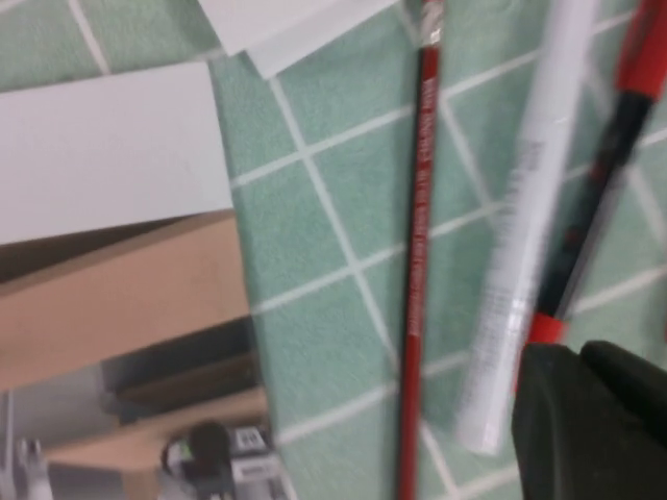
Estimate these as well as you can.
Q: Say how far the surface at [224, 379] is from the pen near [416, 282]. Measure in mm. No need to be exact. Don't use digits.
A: sixty-six millimetres
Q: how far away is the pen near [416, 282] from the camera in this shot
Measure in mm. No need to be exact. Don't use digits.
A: one hundred ninety-three millimetres
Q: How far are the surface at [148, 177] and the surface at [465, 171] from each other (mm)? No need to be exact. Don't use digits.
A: ninety-eight millimetres
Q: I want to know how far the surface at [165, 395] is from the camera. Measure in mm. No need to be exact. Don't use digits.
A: one hundred ninety-two millimetres
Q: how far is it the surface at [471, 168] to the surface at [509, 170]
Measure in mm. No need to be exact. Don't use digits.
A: twelve millimetres
